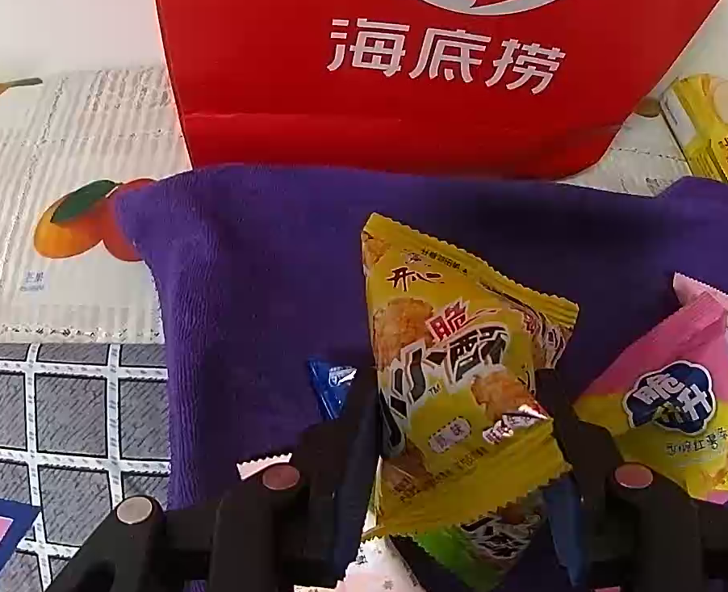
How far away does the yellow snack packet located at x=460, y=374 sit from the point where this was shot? 0.094m
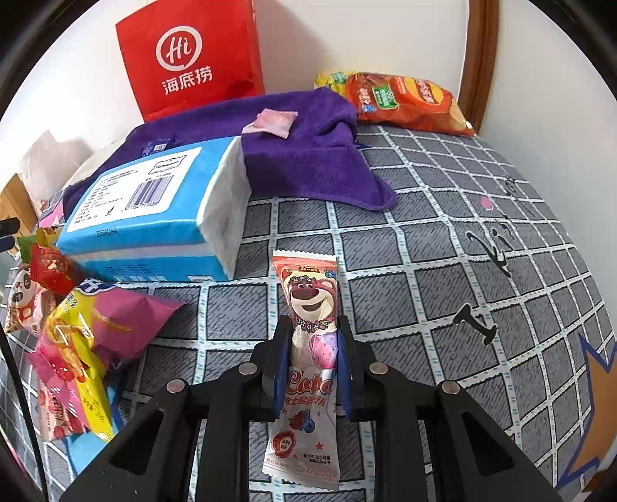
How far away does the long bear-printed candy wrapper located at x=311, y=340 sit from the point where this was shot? 0.104m
